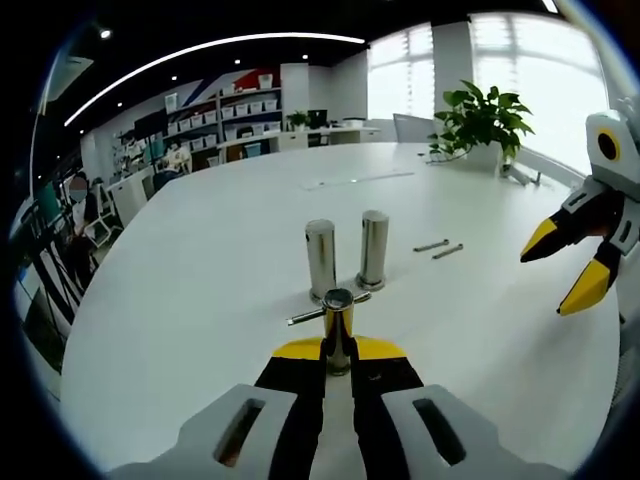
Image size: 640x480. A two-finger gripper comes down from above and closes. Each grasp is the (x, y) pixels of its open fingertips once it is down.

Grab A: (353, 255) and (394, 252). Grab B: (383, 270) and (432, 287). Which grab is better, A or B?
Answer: A

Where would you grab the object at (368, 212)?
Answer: [[352, 243], [394, 256]]

